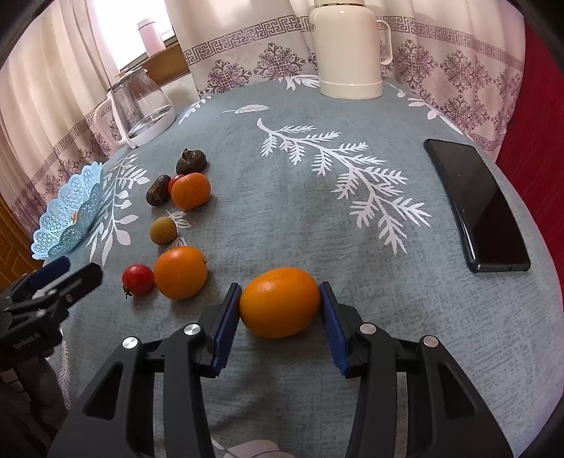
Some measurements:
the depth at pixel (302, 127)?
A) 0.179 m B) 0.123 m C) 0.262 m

C) 0.262 m

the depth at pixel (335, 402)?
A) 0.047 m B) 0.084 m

B) 0.084 m

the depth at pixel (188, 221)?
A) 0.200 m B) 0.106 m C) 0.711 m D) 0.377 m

A) 0.200 m

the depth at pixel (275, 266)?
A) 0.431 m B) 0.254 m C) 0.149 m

C) 0.149 m

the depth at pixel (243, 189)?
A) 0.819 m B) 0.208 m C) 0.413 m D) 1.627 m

B) 0.208 m

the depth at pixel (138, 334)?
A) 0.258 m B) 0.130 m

B) 0.130 m

